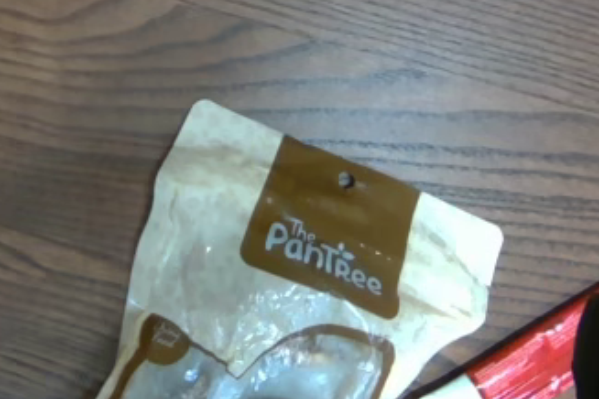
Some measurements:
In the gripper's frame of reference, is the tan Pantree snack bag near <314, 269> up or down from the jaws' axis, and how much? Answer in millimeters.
Down 93 mm.
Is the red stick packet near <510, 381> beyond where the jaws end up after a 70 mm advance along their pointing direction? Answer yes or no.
Yes.
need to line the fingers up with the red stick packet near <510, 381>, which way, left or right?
Right.
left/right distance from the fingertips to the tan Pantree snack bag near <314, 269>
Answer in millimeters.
Right 26 mm.
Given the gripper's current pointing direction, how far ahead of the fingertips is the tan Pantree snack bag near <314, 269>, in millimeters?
123 mm.
